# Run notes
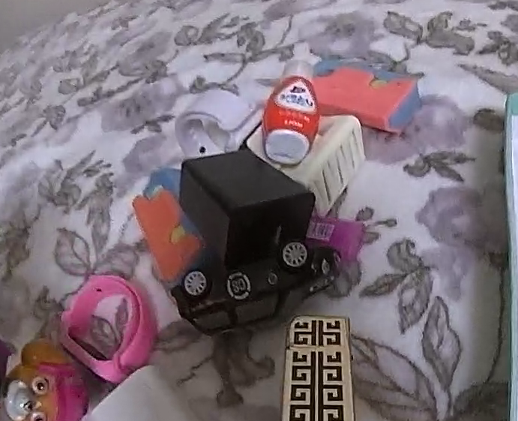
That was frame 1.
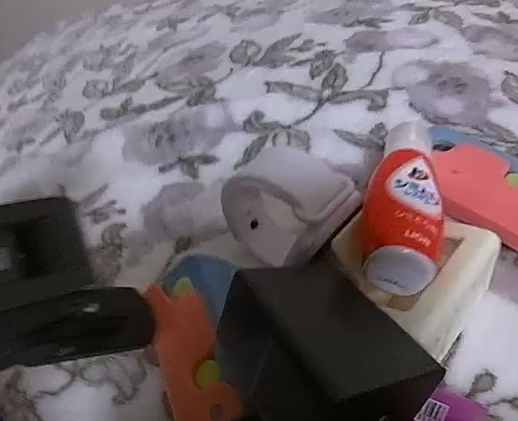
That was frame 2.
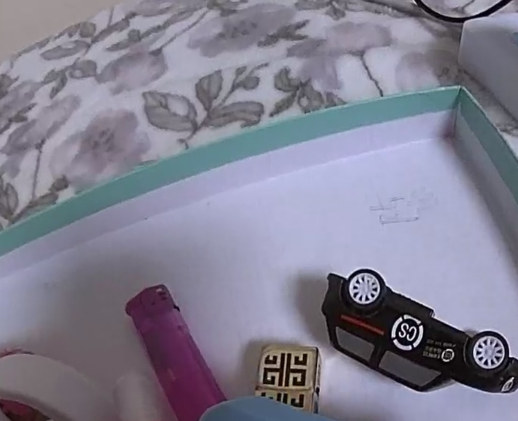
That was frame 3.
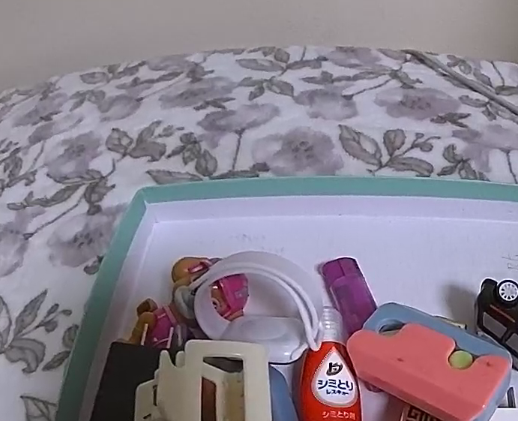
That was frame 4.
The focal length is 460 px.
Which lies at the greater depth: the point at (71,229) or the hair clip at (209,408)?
The point at (71,229) sits farther back.

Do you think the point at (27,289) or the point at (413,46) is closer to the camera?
Going with the point at (27,289).

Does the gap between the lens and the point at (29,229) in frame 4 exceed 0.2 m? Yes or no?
Yes

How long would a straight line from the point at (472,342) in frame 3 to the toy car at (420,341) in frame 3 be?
About 0.016 m apart.

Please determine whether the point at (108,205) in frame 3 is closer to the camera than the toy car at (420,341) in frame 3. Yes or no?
No

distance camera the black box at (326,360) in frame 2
Roughly 0.102 m.

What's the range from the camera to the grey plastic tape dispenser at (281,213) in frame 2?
It's about 0.157 m away.

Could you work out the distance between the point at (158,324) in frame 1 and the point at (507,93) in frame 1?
Somewhere around 0.234 m.

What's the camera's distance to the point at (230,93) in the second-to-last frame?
It's roughly 0.270 m from the lens.

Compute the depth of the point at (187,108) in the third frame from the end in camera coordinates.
It's 0.313 m away.

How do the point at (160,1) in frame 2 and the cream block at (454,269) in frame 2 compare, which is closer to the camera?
The cream block at (454,269) in frame 2 is closer.

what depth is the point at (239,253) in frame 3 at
Approximately 0.199 m.

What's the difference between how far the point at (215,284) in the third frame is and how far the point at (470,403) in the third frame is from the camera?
Approximately 0.054 m.

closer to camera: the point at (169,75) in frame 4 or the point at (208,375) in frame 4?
The point at (208,375) in frame 4 is closer to the camera.

